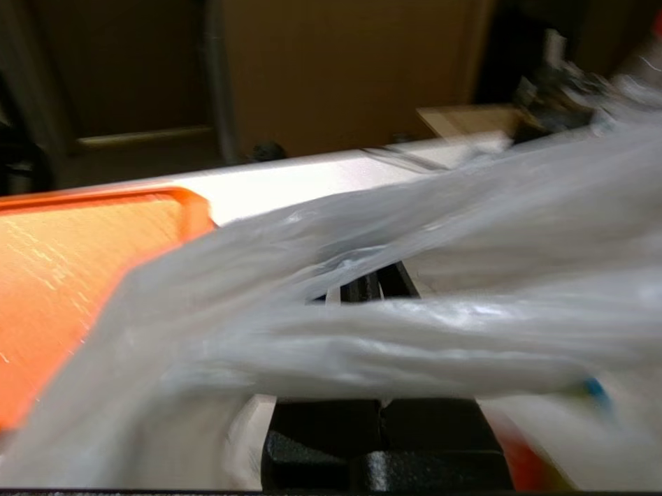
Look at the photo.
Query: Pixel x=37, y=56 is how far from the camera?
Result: 1.86 m
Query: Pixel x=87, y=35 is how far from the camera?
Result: 1.87 m
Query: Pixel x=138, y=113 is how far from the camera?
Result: 2.12 m
